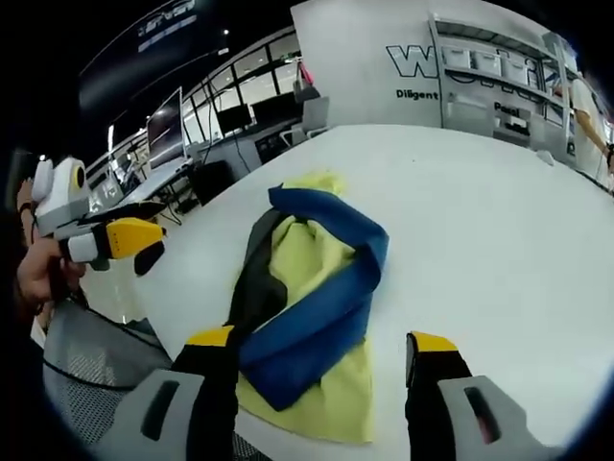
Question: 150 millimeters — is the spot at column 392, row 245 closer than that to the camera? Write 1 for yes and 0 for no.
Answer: 0

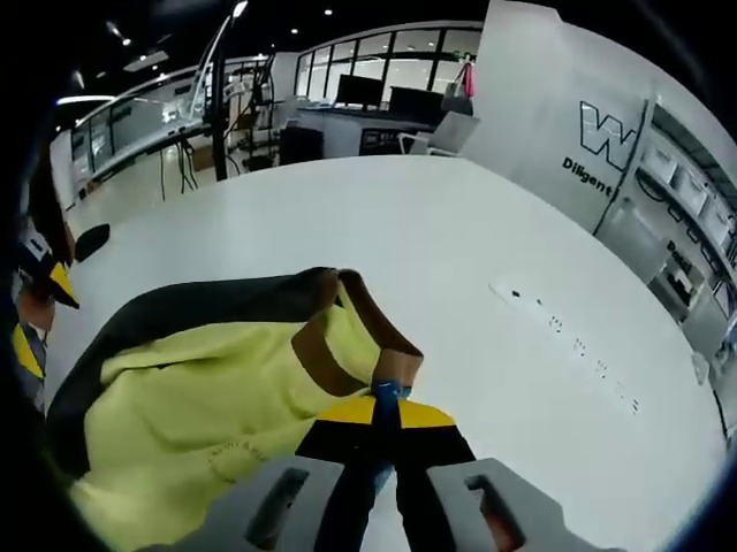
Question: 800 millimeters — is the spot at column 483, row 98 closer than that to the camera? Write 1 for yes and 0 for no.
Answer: 0

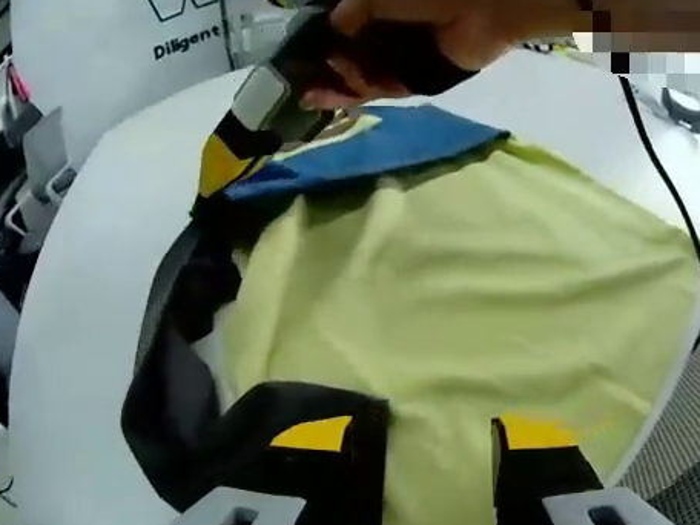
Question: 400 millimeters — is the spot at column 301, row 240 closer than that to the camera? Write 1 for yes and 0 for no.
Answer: 1

